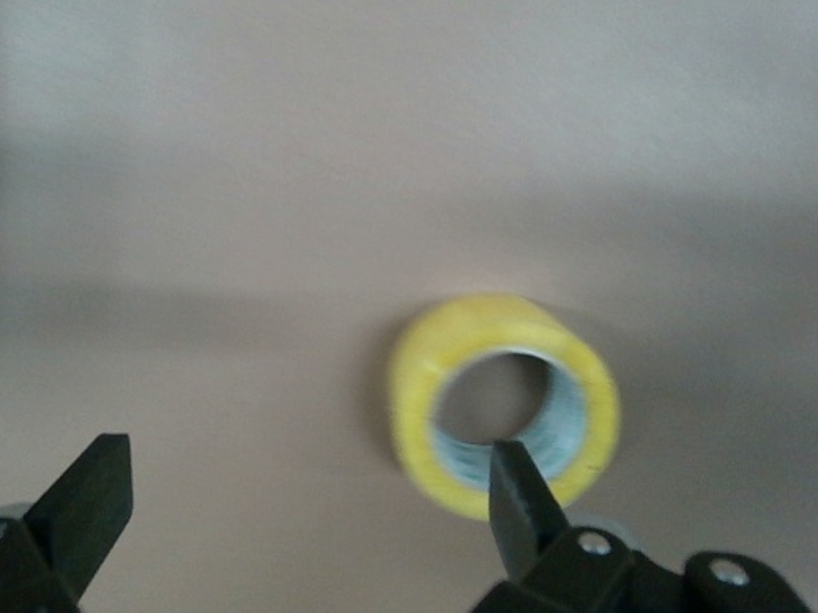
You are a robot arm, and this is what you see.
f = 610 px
fingertips to the tape seen at (x=571, y=438): 20.4 cm
